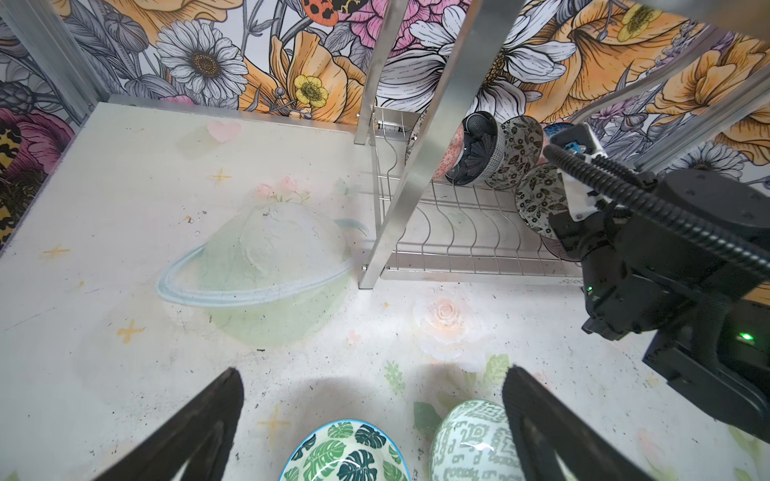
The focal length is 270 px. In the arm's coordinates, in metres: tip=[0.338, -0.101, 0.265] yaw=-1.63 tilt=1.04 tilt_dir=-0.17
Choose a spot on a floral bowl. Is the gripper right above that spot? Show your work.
Floral bowl: at (346, 451)
Where the gripper would land: (328, 407)
Offset right in the image: about 0.021 m
Offset up in the image: about -0.037 m
Image right, in the arm's axes = (cos(yaw), sin(yaw)) = (cos(-1.63), sin(-1.63)) = (-0.059, -0.998)
Image up, in the arm's axes = (-sin(yaw), cos(yaw)) = (0.998, -0.059)
Move = offset right * image right + offset up * image up = 0.021 * (-0.059, -0.998) + (-0.037) * (0.998, -0.059) = (-0.038, -0.019) m
Target = tip + move = (0.338, -0.101) + (-0.038, -0.019) = (0.300, -0.120) m
Distance to move = sqrt((-0.038)^2 + (-0.019)^2) = 0.042 m
Lined up (within 0.02 m)? 0.042 >= 0.02, so no
